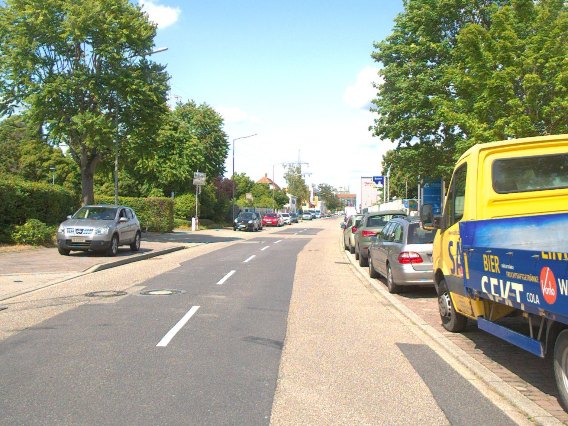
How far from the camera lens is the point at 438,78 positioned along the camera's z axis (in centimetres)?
2619

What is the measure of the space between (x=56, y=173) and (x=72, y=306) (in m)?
42.1

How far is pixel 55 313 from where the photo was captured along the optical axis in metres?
9.27

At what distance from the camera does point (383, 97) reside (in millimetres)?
27830

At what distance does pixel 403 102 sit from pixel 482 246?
80.5ft

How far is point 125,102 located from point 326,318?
67.4ft

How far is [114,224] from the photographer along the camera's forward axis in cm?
1916

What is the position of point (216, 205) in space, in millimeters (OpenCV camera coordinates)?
(-6441, -656, 57480)

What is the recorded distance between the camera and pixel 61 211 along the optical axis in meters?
26.9

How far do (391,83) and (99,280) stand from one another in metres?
18.4

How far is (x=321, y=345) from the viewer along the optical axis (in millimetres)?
7209

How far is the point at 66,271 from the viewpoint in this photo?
15.0 m

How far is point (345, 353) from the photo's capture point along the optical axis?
6863 millimetres

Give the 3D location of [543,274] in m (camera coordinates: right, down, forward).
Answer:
(2.07, 0.47, 4.85)

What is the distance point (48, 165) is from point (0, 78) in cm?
2258

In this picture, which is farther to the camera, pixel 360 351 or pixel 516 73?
pixel 516 73

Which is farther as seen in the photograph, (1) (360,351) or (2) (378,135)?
(2) (378,135)

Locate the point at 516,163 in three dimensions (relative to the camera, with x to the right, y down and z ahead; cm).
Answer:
(290, -60, 759)

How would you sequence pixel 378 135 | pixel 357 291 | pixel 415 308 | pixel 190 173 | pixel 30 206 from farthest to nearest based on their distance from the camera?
1. pixel 190 173
2. pixel 378 135
3. pixel 30 206
4. pixel 357 291
5. pixel 415 308

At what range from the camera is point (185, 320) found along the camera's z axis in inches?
341

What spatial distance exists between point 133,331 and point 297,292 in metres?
4.82

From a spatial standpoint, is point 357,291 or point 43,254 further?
point 43,254

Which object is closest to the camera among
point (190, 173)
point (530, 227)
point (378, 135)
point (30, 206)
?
point (530, 227)
